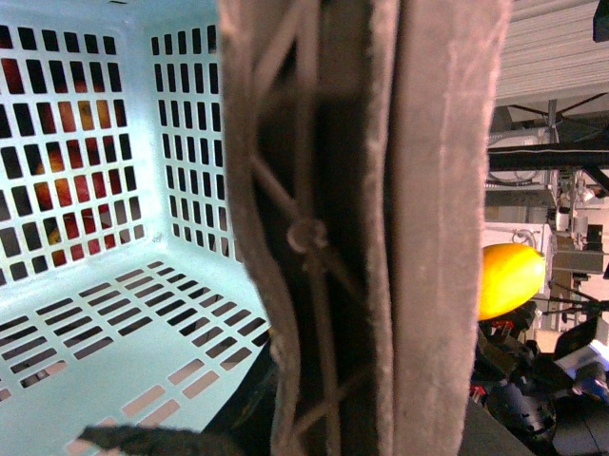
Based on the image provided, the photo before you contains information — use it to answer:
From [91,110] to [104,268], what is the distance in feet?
0.42

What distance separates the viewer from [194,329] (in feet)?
0.91

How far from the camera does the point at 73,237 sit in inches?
11.74

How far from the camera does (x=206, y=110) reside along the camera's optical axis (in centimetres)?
27.8

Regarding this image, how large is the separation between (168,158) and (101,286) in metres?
0.12

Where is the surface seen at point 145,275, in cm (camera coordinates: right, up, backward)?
(-13.6, -3.5, -32.4)

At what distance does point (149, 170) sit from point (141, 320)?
0.13 m

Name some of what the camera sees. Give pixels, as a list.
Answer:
- mango (508,279)

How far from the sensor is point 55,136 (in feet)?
0.86

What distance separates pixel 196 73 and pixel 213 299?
17.3 cm

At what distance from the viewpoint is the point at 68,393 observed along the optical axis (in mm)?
223

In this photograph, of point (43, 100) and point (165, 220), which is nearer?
point (43, 100)

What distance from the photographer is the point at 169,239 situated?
0.35m

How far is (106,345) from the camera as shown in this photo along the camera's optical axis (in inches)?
10.03

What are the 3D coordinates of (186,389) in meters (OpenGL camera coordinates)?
(-0.071, -0.095, -0.229)

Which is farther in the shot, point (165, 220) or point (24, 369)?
point (165, 220)

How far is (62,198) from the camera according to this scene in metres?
0.28

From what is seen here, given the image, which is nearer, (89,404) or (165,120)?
(89,404)
